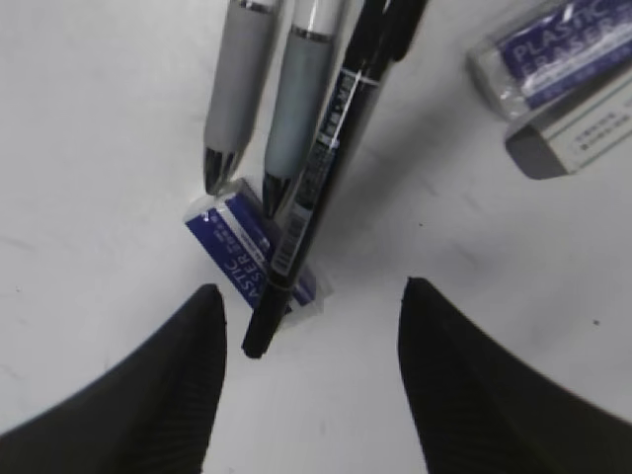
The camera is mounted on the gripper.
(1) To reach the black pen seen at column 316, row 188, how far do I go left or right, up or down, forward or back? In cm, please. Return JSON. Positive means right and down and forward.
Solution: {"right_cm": 0.1, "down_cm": -2.6, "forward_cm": 2.6}
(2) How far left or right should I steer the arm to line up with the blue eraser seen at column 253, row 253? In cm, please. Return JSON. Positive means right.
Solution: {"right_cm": -1.8}
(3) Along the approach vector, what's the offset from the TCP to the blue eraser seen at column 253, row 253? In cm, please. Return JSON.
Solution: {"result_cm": 3.0}
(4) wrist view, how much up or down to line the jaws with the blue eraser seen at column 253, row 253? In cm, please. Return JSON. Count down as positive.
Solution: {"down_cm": -0.3}
